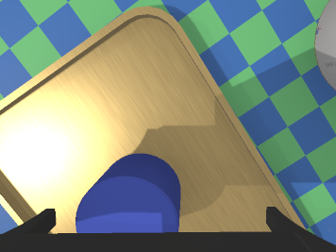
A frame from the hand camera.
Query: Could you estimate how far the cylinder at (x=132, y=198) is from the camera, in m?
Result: 0.115 meters
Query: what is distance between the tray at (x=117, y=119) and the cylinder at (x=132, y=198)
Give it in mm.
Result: 52 millimeters
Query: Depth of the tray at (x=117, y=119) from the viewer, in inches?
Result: 6.0 inches
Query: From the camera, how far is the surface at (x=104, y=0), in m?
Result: 0.145 meters
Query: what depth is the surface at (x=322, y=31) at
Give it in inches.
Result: 5.1 inches
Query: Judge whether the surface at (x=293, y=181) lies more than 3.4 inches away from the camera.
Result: Yes
